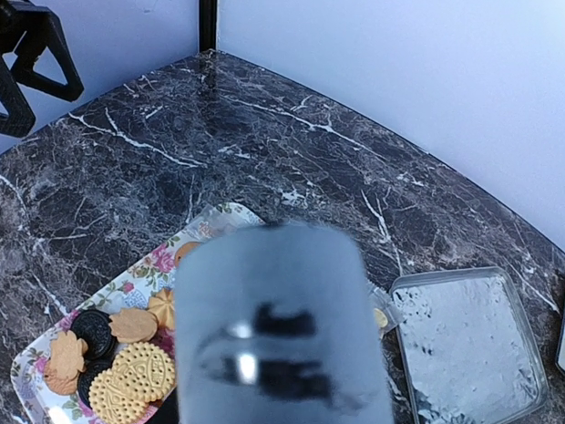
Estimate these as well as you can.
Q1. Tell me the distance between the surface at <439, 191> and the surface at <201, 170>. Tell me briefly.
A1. Roughly 13.2 inches.

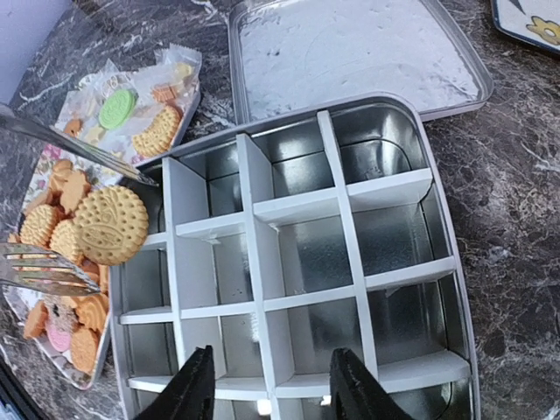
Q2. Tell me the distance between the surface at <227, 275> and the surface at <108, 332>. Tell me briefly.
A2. Roughly 4.5 inches.

